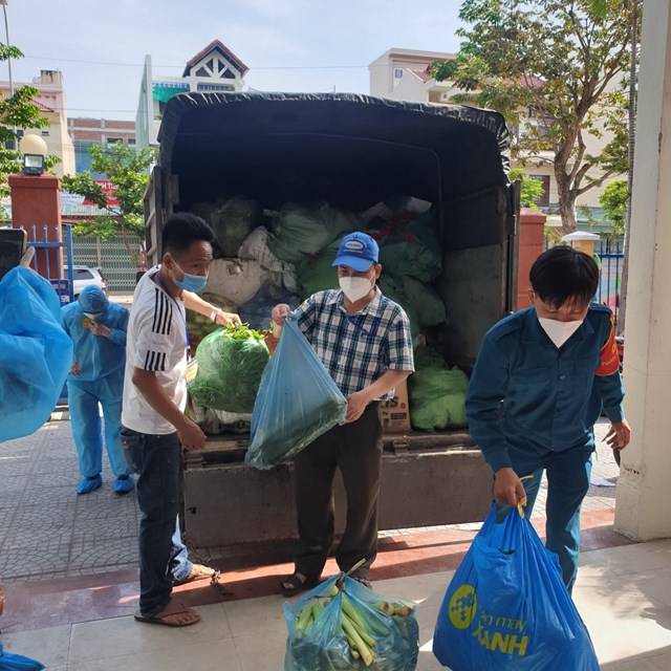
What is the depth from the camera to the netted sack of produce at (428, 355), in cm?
439.8
